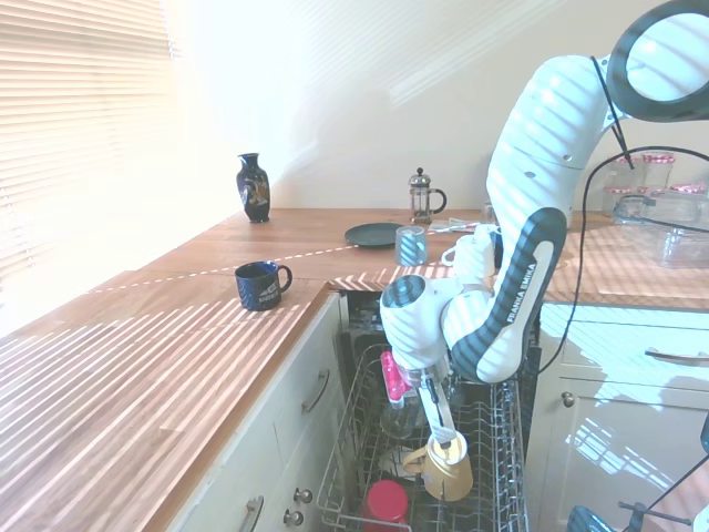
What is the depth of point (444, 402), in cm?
68.3
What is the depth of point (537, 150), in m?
0.51
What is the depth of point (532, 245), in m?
0.52
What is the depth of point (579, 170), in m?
0.53
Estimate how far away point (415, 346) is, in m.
0.66
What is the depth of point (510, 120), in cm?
53.8
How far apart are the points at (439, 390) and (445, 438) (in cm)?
7.6
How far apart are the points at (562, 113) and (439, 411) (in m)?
0.44
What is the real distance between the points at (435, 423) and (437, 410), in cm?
3.4
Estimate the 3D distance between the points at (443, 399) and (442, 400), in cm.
0.3
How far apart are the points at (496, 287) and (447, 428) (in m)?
0.26
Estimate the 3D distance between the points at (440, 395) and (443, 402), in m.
0.01
